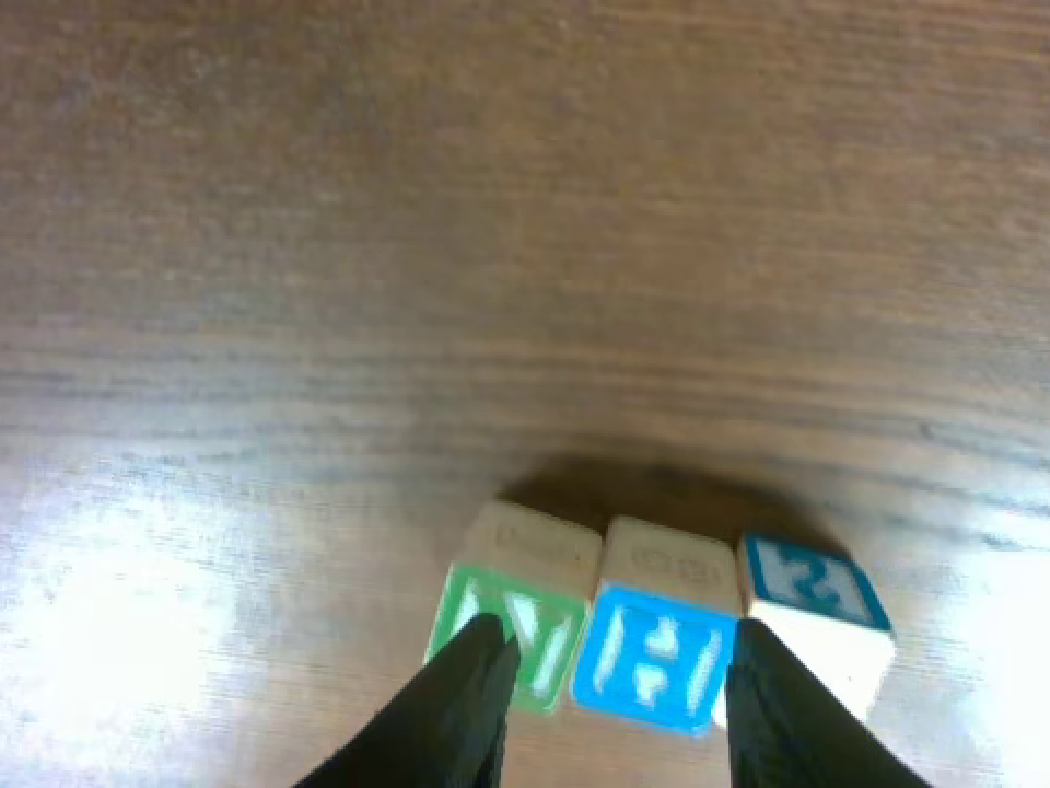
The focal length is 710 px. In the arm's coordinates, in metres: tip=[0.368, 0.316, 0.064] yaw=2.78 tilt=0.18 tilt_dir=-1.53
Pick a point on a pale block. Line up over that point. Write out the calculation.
Pale block: pixel (806, 589)
Spot straight below the gripper: (636, 459)
Gap right in the picture ≈ 0.037 m
Gap up in the picture ≈ -0.020 m
Picture right, in the arm's axes = (cos(yaw), sin(yaw)) = (cos(2.78), sin(2.78)) = (-0.935, 0.354)
Picture up, in the arm's axes = (-sin(yaw), cos(yaw)) = (-0.354, -0.935)
Move = gap right × picture right + gap up × picture up = 0.037 × (-0.935, 0.354) + (-0.020) × (-0.354, -0.935) = (-0.028, 0.032) m
Target = tip + move = (0.368, 0.316) + (-0.028, 0.032) = (0.340, 0.348) m
Length of the move = √((-0.028)² + 0.032²) = 0.043 m
Lined up before moving (within 0.02 m)? 0.043 ≥ 0.02, so no
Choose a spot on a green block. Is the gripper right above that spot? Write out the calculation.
Green block: pixel (543, 613)
Spot straight below the gripper: (636, 459)
Gap right in the picture ≈ -0.017 m
Gap up in the picture ≈ -0.023 m
Picture right, in the arm's axes = (cos(yaw), sin(yaw)) = (cos(2.78), sin(2.78)) = (-0.935, 0.354)
Picture up, in the arm's axes = (-sin(yaw), cos(yaw)) = (-0.354, -0.935)
Move = gap right × picture right + gap up × picture up = -0.017 × (-0.935, 0.354) + (-0.023) × (-0.354, -0.935) = (0.024, 0.015) m
Target = tip + move = (0.368, 0.316) + (0.024, 0.015) = (0.392, 0.331) m
Length of the move = √(0.024² + 0.015²) = 0.028 m
Lined up (within 0.02 m)? 0.028 ≥ 0.02, so no
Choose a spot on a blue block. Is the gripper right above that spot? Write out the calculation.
Blue block: pixel (659, 644)
Spot straight below the gripper: (636, 459)
Gap right in the picture ≈ 0.006 m
Gap up in the picture ≈ -0.028 m
Picture right, in the arm's axes = (cos(yaw), sin(yaw)) = (cos(2.78), sin(2.78)) = (-0.935, 0.354)
Picture up, in the arm's axes = (-sin(yaw), cos(yaw)) = (-0.354, -0.935)
Move = gap right × picture right + gap up × picture up = 0.006 × (-0.935, 0.354) + (-0.028) × (-0.354, -0.935) = (0.004, 0.028) m
Target = tip + move = (0.368, 0.316) + (0.004, 0.028) = (0.372, 0.344) m
Length of the move = √(0.004² + 0.028²) = 0.028 m
Lined up (within 0.02 m)? 0.028 ≥ 0.02, so no
